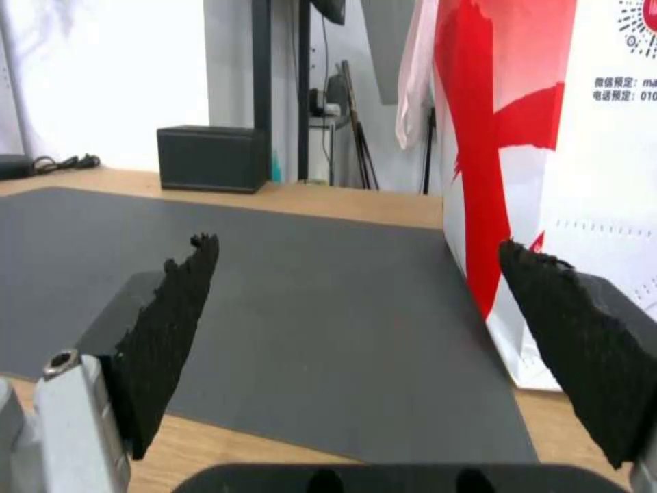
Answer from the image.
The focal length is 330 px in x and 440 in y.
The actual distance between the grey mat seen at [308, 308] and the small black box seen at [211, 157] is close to 17.2 inches.
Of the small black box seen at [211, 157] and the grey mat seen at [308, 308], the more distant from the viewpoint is the small black box.
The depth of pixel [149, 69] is 31.5 inches.
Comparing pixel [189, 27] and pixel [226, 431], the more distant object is pixel [189, 27].
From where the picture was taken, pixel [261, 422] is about 8.8 inches away.
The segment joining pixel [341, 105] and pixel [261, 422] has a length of 99.0 inches.
